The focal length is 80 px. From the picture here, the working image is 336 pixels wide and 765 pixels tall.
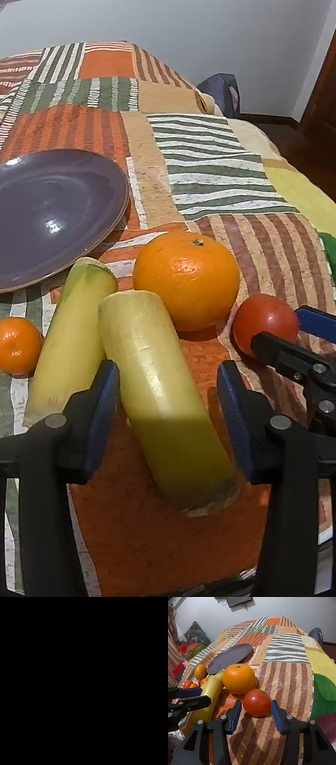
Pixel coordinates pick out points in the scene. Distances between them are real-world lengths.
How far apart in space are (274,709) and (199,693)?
5.53 inches

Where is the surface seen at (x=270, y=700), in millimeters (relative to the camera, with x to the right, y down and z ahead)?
(29, 31, 120)

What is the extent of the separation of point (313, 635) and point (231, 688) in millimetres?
1439

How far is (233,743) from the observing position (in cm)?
10.0

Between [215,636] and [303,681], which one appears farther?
[215,636]

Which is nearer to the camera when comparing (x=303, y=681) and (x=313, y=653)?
(x=303, y=681)

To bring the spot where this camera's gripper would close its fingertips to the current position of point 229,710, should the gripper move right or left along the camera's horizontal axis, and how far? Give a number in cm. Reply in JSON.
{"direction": "left", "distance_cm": 3.5}

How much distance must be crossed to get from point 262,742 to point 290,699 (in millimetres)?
88

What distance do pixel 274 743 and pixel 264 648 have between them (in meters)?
0.264

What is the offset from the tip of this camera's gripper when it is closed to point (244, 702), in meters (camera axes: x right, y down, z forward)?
(-0.019, -0.005, -0.005)

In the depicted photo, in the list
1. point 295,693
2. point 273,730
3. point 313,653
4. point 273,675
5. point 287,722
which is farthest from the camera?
point 313,653

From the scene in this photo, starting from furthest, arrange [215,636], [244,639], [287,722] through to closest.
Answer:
[215,636], [244,639], [287,722]

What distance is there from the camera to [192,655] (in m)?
1.202

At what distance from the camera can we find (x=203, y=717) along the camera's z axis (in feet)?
0.357

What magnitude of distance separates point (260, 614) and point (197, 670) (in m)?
1.323

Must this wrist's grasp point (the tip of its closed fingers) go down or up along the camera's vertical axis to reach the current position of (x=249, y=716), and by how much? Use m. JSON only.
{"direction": "down", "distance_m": 0.022}

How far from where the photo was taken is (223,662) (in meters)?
0.290

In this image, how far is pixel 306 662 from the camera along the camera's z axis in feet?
0.515

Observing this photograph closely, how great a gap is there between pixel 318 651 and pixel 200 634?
1839 millimetres

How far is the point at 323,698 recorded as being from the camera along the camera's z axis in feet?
0.341

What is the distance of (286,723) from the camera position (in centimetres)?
6.7

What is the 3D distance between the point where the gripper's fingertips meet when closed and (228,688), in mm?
62

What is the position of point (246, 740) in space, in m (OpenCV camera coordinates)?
(-0.011, 0.095, 0.103)

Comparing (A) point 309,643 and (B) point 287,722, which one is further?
(A) point 309,643

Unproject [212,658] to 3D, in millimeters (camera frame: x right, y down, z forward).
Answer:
(-222, -127, 395)

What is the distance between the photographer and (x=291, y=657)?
0.634 feet

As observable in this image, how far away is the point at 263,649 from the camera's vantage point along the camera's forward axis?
255 millimetres
